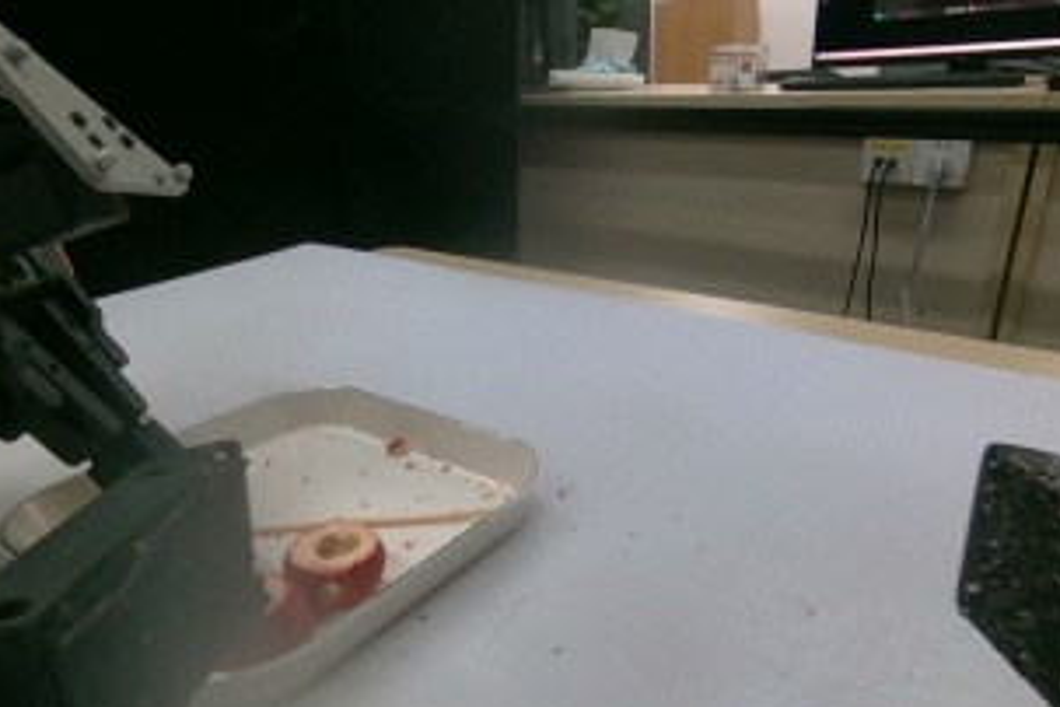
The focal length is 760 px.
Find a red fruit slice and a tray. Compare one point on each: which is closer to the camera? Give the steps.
Red fruit slice: at (337, 551), depth ≈ 23.9 cm
Tray: at (358, 456), depth ≈ 32.2 cm
Depths: 23.9 < 32.2
Closer: red fruit slice
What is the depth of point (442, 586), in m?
0.246
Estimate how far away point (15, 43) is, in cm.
20.5
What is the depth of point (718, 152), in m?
1.485
